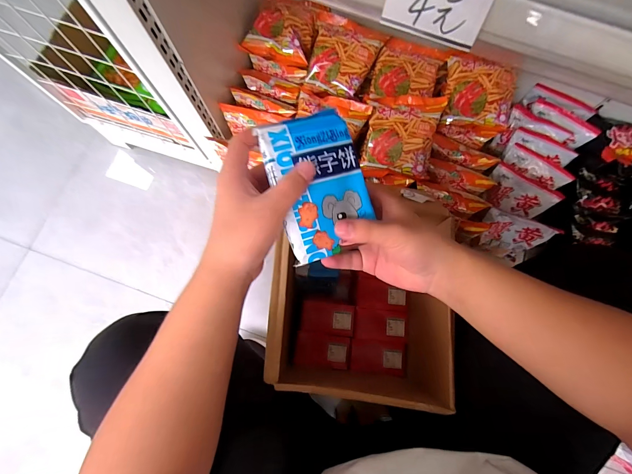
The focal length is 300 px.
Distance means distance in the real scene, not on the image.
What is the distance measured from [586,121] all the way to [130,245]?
1.075m

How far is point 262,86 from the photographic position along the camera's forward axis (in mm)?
631

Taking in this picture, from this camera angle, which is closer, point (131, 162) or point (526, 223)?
point (526, 223)

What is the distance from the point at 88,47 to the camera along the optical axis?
478 millimetres

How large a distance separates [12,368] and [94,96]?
2.329 ft

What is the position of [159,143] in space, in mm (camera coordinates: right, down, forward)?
(-383, -228, 768)

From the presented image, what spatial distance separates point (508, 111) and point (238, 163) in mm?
556

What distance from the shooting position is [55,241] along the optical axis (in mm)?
800

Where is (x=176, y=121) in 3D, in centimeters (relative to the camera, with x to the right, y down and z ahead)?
(-27.0, -22.4, 60.8)

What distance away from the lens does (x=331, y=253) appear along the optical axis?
0.285 metres

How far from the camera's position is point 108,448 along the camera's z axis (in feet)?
0.807

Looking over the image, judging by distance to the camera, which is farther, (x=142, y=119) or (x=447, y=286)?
(x=142, y=119)

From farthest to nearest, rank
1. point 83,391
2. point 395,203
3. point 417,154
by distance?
point 417,154 > point 83,391 > point 395,203

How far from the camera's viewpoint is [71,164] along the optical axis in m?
0.856

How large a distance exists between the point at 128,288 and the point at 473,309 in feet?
2.644

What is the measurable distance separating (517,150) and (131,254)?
3.088ft

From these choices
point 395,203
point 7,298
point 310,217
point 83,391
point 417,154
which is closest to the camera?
point 310,217

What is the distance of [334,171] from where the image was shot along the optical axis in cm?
28.9

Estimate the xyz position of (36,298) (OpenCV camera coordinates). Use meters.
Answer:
(-0.695, 0.156, 0.775)

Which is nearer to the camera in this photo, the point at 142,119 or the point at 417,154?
the point at 417,154

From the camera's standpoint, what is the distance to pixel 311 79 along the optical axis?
1.942ft

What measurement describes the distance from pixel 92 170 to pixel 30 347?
18.76 inches

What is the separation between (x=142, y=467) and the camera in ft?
0.829
